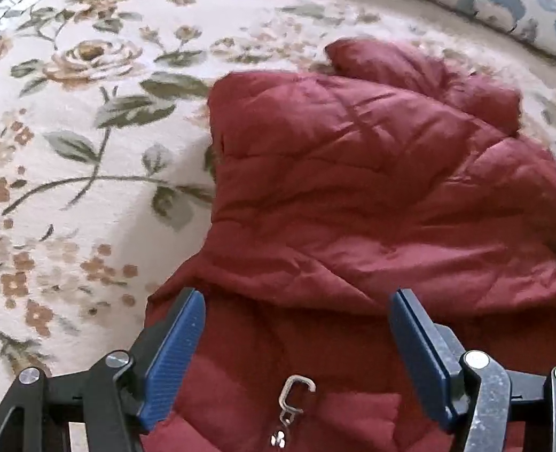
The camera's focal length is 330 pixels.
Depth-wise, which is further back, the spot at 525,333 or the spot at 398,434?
the spot at 525,333
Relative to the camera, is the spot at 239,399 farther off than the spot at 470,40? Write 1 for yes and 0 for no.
0
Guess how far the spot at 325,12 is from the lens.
18.2 in
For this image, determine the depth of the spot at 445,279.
7.0 in
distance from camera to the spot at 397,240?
7.5 in
